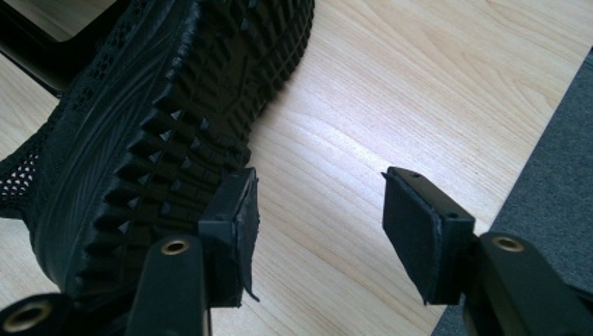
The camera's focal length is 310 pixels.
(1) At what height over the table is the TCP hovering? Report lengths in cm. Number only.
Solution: 7.8
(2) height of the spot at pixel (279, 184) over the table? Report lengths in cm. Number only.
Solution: 0.0
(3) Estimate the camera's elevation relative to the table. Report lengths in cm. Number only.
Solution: 18.7
